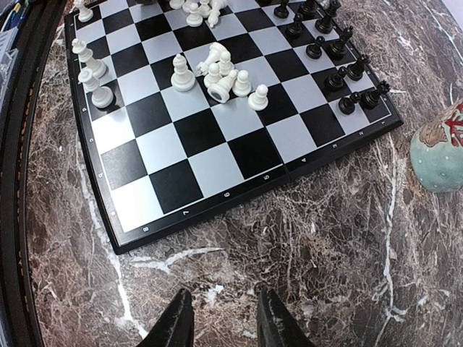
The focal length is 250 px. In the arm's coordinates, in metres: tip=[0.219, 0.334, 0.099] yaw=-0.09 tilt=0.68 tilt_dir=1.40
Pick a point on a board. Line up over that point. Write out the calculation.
Board: at (174, 158)
Where the gripper would land: (219, 269)
Offset right in the picture ~ -0.033 m
Offset up in the picture ~ 0.081 m
Picture right, in the arm's axes = (cos(yaw), sin(yaw)) = (cos(-0.09), sin(-0.09)) = (0.996, -0.090)
Picture up, in the arm's axes = (-sin(yaw), cos(yaw)) = (0.090, 0.996)
Move = offset right * picture right + offset up * picture up = -0.033 * (0.996, -0.090) + 0.081 * (0.090, 0.996) = (-0.026, 0.084) m
Target = tip + move = (0.219, 0.334) + (-0.026, 0.084) = (0.193, 0.418) m
Length of the move = sqrt((-0.026)**2 + 0.084**2) = 0.088 m
Lined up before the move (within 0.02 m)? 0.088 >= 0.02, so no
